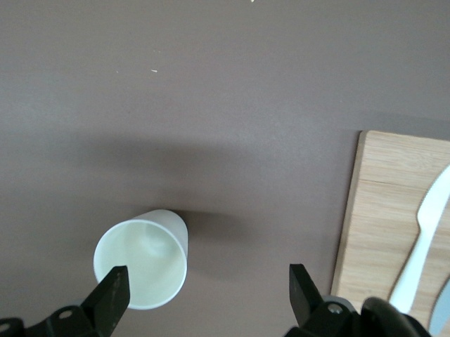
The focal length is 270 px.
How much more must the gripper move forward for its fingers to be level with the white utensil at (426, 232)? -> 11.4 centimetres
How far does the camera sit from the board at (394, 210)? -> 28.2 centimetres
Before grasping the white utensil at (426, 232), should you move the gripper right? (yes/no) -> yes
how far left or right do the fingers have to go to be in line with the board at (394, 210) -> right: 18.7 centimetres
